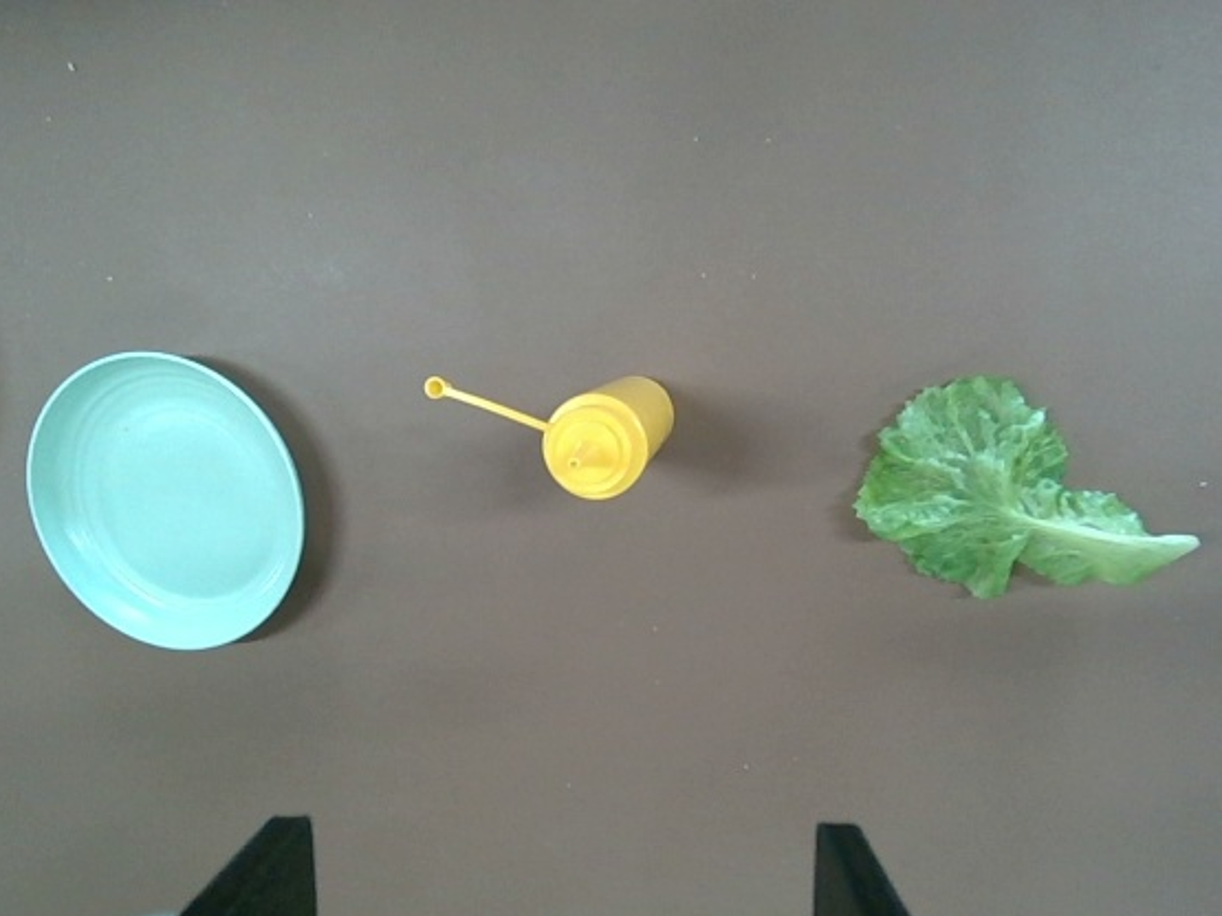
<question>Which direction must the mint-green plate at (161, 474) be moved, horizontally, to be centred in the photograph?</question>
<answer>right</answer>
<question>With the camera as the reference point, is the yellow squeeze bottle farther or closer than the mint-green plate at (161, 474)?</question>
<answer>closer</answer>
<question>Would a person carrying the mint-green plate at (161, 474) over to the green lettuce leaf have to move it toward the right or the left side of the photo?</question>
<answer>right</answer>
